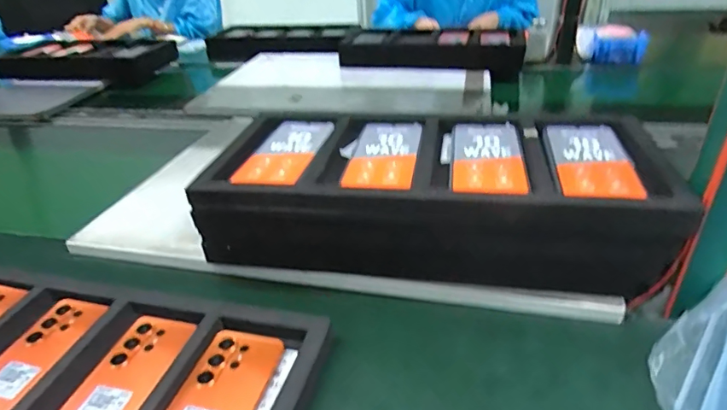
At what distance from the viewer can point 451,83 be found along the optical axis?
3.723 ft

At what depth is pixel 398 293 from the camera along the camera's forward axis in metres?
0.540

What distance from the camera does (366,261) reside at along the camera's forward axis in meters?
0.531

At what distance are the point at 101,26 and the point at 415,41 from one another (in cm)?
127.7

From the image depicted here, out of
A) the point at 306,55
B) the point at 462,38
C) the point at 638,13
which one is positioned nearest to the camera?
the point at 462,38

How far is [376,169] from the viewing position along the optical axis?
0.512m

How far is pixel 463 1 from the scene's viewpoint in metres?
1.576

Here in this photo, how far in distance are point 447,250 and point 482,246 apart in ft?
0.122

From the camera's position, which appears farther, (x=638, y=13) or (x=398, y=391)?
(x=638, y=13)

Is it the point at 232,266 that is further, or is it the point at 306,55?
the point at 306,55

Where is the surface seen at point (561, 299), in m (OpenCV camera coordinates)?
(0.207, 0.099, 0.495)

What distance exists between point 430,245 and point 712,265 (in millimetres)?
266

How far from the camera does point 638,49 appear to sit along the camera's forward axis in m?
1.209

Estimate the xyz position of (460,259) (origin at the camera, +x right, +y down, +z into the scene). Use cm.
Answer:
(10.4, 5.8, 50.6)

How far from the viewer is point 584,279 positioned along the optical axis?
482 mm

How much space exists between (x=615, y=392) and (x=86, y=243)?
65.0 centimetres

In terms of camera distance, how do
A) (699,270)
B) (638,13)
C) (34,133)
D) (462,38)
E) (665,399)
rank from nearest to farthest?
(665,399), (699,270), (34,133), (462,38), (638,13)

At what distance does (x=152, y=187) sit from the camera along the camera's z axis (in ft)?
2.594

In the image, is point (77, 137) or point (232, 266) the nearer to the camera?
point (232, 266)

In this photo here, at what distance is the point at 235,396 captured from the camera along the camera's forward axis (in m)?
0.429

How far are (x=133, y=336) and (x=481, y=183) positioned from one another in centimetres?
39.4

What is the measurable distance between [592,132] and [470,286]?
0.234 meters

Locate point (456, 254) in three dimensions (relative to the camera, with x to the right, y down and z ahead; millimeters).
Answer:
(98, 53, 504)
